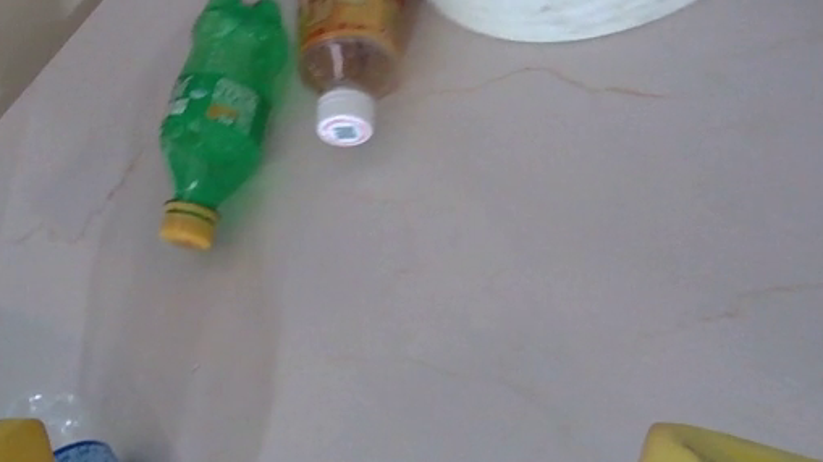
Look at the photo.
Q: If you rotated this photo by 180 degrees, would the red-labelled bottle seen at x=348, y=8 be the higher of the two, compared with the green yellow-capped bottle seen at x=219, y=105?
A: no
Q: If this shot were printed on clear film and looked at from the front, would the green yellow-capped bottle seen at x=219, y=105 appear on the right or left of the red-labelled bottle seen at x=348, y=8?
A: left
Q: Sweeping the gripper from the image's left edge toward its right edge, which object does it meet first, the green yellow-capped bottle seen at x=219, y=105 or the red-labelled bottle seen at x=348, y=8?
A: the green yellow-capped bottle
